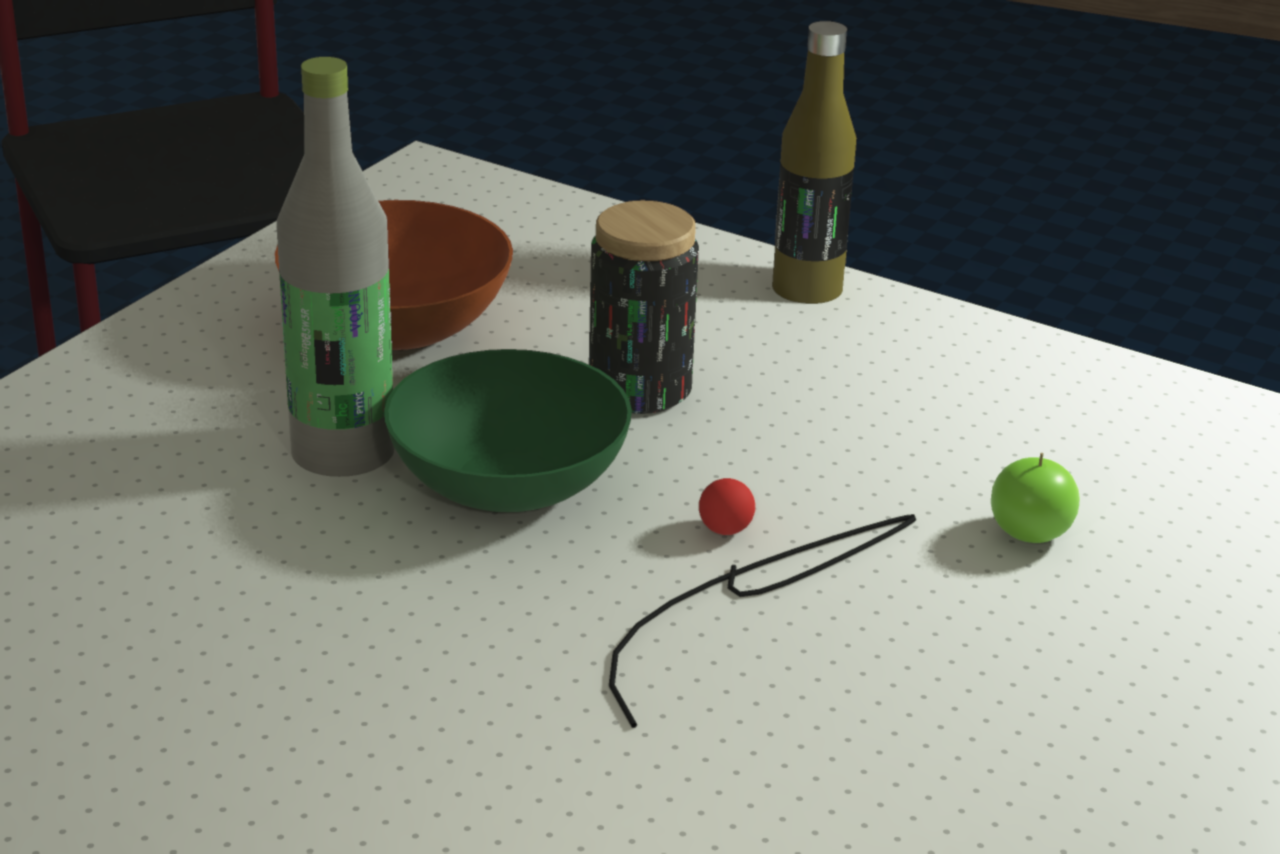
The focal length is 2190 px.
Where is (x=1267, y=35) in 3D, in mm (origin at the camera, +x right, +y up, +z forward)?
(1411, 880, 4921)

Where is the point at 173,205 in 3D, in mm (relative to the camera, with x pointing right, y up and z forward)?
(-642, 305, 3013)

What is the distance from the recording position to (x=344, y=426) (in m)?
1.557

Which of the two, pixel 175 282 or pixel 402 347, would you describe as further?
pixel 175 282

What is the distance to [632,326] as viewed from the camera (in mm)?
1620

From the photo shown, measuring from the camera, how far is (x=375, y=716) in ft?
4.432

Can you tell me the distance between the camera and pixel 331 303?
150.4 centimetres

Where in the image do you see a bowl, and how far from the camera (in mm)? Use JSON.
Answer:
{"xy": [508, 427], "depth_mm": 1622}

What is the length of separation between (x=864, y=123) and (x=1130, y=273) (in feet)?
2.495

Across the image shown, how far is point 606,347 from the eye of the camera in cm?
164.0

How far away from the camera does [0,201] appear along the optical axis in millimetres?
4038

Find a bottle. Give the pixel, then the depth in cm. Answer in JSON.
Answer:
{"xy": [334, 292], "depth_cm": 150.0}

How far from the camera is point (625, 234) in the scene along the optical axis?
1599 mm

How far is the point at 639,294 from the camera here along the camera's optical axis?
5.265 ft

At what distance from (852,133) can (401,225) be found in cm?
38.0

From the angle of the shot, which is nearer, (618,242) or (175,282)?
(618,242)

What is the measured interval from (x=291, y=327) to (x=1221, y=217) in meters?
2.948

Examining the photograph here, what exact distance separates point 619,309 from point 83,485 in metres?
0.406

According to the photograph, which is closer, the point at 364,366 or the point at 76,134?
the point at 364,366
